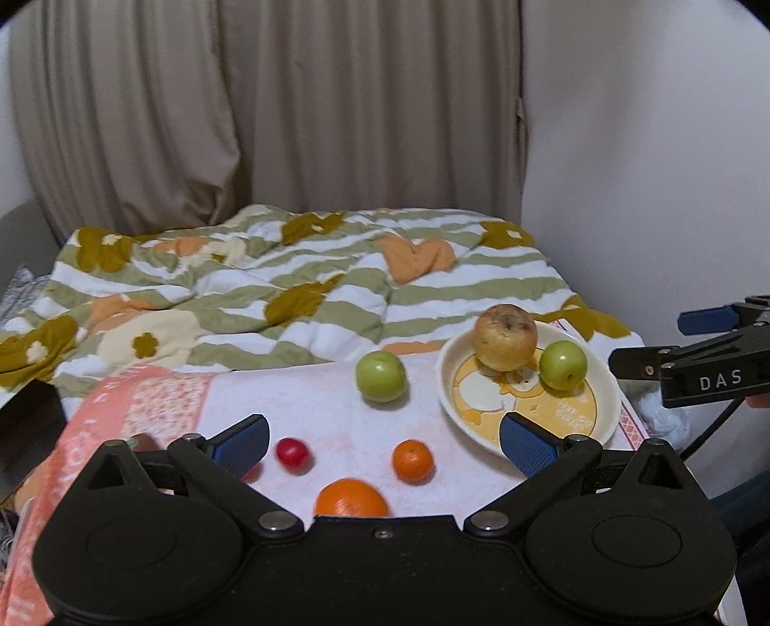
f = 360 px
Q: Which is closer to the camera if you compare the shallow cream plate and the glossy red fruit? Tell me briefly.
A: Closer: the glossy red fruit
Q: Which is closer to the camera if you compare the blotchy yellow-brown apple at pixel x=504, y=337 and the bigger orange? Tell me briefly.
A: Closer: the bigger orange
Q: Which is closer to the camera if you compare the pink-and-white cloth and the rumpled striped floral quilt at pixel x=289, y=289? Tell me briefly.
A: Closer: the pink-and-white cloth
